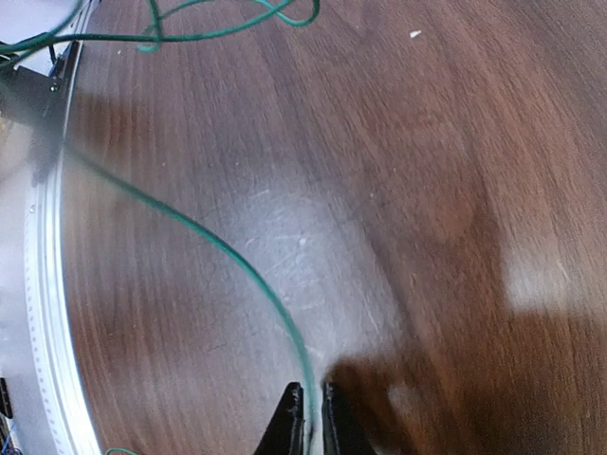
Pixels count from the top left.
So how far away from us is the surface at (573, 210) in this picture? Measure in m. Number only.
0.072

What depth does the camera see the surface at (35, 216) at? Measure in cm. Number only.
26.2

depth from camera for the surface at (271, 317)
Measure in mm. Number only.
113

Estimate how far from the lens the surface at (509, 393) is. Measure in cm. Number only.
7.3

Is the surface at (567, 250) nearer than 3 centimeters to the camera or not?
nope

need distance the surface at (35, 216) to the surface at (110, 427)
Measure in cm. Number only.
24.1

